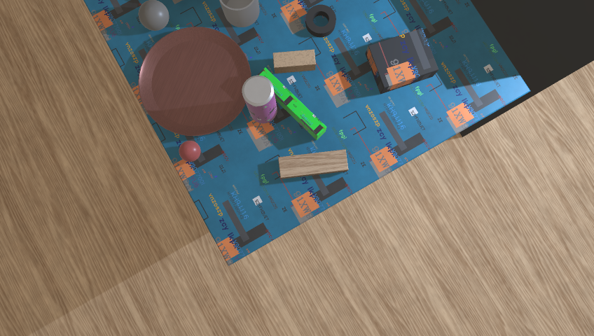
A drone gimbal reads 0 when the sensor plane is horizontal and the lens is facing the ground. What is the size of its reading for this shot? roughly 8°
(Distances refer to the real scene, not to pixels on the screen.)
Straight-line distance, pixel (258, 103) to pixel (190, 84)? roughly 8.2 inches
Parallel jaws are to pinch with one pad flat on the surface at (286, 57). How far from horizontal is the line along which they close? roughly 90°
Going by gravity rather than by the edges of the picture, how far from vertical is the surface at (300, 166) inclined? roughly 90°
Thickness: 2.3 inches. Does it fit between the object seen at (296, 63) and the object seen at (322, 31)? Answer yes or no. no
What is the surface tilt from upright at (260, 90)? roughly 90°
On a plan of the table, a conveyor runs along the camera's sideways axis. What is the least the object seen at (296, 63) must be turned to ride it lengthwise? roughly 5°
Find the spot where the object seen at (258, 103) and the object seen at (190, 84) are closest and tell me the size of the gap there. roughly 0.3 inches
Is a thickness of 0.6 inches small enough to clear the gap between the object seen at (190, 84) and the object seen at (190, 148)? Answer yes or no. no
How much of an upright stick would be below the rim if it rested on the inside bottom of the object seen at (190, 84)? roughly 0.5 inches
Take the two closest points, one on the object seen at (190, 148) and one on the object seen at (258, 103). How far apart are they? roughly 4.4 inches
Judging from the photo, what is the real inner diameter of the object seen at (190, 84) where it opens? roughly 8.4 inches
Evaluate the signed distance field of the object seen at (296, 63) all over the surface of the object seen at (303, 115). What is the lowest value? roughly 0.5 inches
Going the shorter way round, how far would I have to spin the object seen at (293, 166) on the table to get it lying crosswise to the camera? roughly 7°
